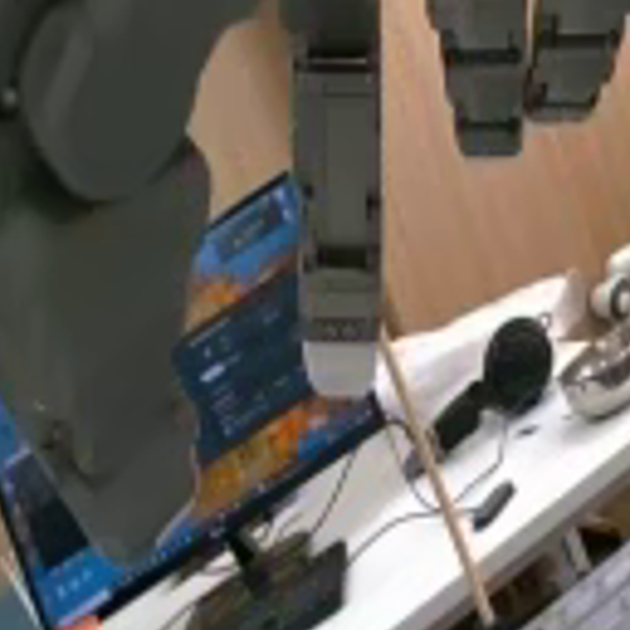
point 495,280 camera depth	2.57 metres
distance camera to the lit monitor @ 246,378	1.00 metres
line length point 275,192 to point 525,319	0.40 metres
